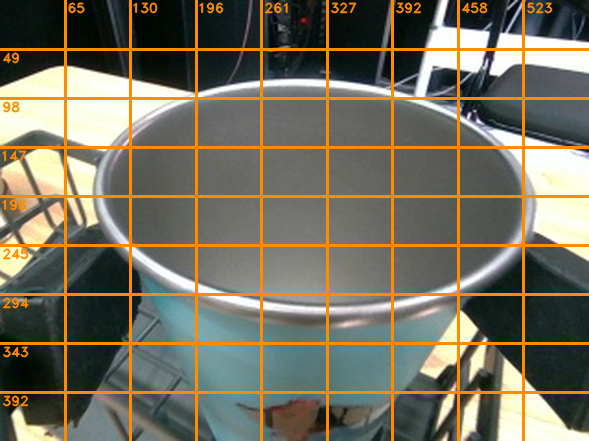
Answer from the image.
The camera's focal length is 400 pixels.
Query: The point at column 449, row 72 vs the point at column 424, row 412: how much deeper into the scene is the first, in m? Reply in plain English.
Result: Roughly 1.803 meters farther from the camera.
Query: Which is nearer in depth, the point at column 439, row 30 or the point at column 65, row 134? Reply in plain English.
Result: That's the point at column 65, row 134.
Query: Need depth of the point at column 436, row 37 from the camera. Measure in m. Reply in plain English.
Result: It's about 1.571 meters away.
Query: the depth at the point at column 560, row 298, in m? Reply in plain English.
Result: The point at column 560, row 298 sits about 0.071 meters away.
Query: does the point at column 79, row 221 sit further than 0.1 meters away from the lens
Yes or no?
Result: yes
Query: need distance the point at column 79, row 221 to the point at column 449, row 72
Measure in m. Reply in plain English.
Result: approx 2.046 meters
